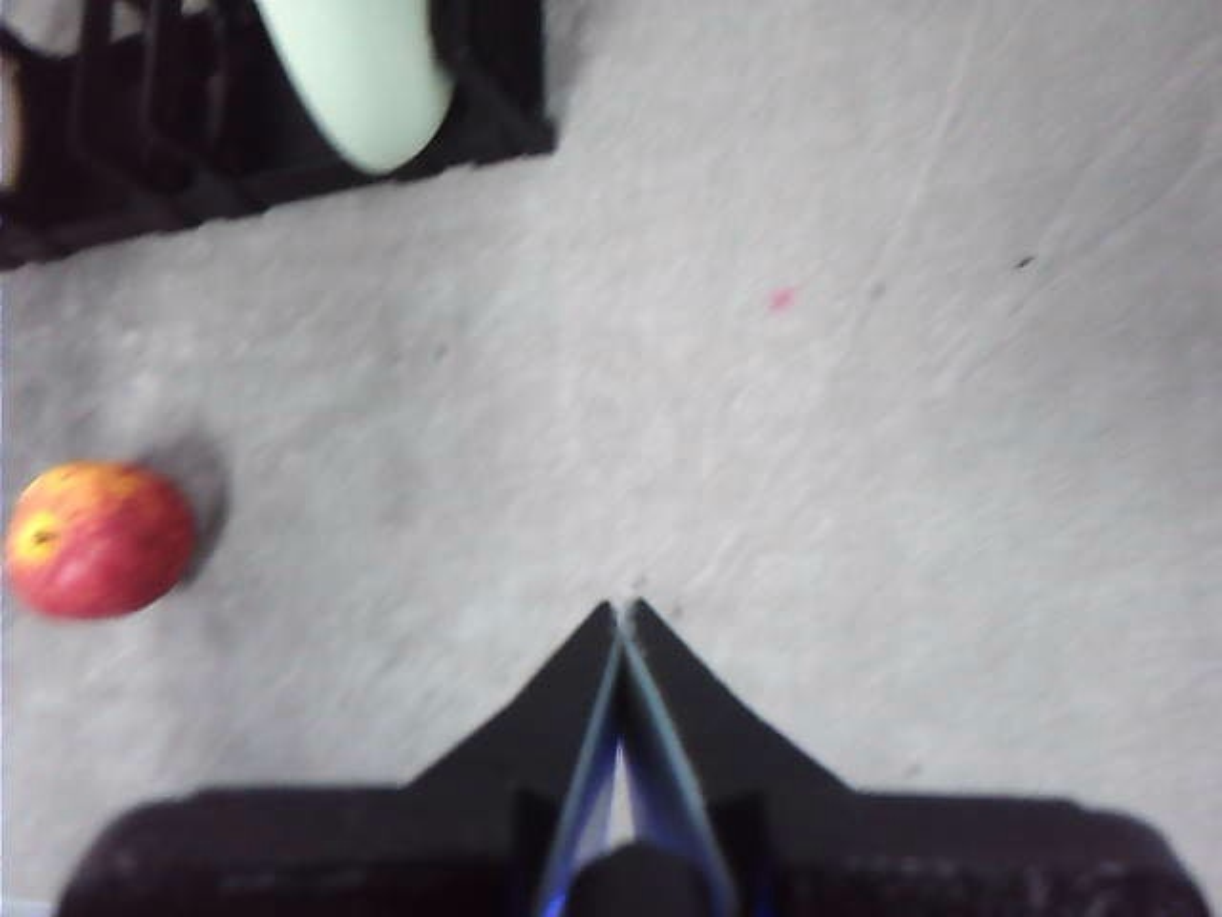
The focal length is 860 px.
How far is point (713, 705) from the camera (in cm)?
9.6
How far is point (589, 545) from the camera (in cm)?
36.4
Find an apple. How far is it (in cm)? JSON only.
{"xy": [102, 541], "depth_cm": 38.3}
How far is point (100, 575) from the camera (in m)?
0.384
